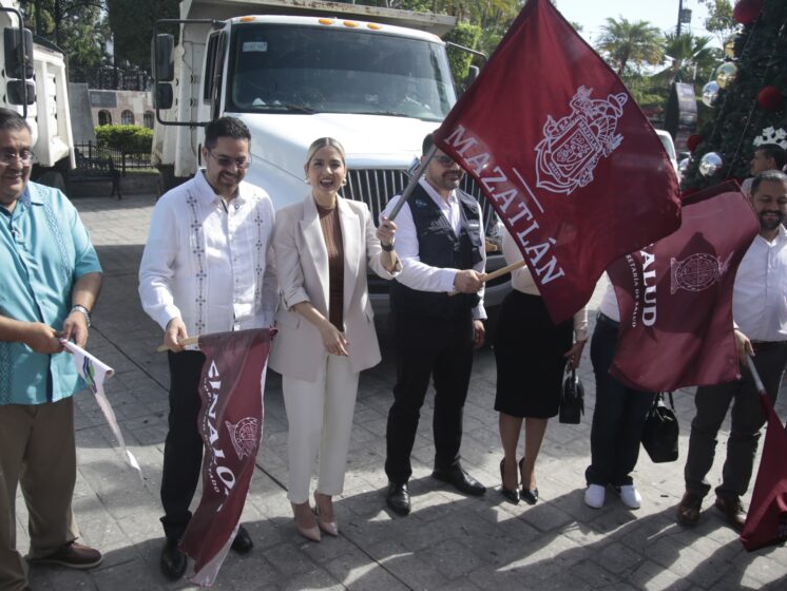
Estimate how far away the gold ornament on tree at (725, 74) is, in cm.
765.6
